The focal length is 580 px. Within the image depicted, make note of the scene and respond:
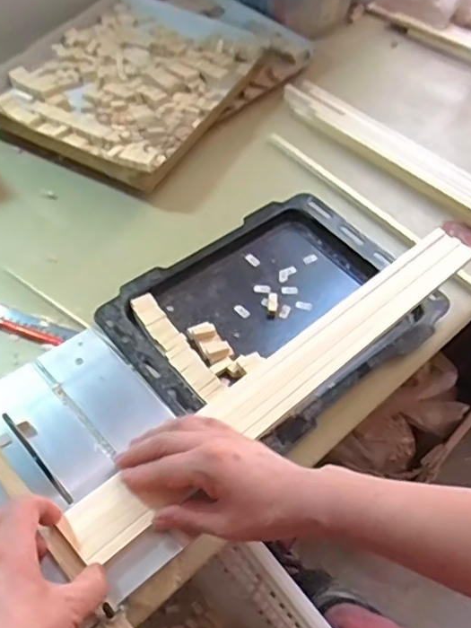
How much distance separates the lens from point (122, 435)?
49.3 cm

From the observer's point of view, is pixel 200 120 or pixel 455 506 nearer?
pixel 455 506

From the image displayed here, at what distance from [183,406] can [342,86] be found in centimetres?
71.5

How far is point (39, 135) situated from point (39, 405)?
1.456ft

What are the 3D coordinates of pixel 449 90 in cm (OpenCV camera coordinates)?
(35.8, -37.4, 101.5)

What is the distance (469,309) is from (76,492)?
540 millimetres

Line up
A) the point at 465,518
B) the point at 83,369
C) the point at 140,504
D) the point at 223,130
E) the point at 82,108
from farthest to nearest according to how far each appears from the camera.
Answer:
the point at 223,130
the point at 82,108
the point at 83,369
the point at 140,504
the point at 465,518

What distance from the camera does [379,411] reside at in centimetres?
115.8

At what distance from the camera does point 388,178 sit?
88.0 centimetres

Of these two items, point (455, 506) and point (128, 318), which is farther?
point (128, 318)

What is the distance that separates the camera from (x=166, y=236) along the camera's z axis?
2.520 ft

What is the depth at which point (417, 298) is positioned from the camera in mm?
652

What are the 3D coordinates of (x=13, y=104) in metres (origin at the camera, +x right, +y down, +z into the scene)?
(-0.319, -0.298, 0.841)

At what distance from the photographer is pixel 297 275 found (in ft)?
2.470

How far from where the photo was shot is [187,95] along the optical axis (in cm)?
90.8

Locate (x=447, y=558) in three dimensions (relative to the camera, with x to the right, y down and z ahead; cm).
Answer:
(13.5, 15.6, 36.0)

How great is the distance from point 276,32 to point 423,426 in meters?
0.792

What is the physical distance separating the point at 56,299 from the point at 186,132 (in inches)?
12.33

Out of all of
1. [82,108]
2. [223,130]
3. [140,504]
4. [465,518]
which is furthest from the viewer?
[223,130]

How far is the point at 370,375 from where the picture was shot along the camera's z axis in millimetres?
646

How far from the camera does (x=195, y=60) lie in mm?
940

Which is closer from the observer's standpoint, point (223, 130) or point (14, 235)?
point (14, 235)

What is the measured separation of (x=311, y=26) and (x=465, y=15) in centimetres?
31.1
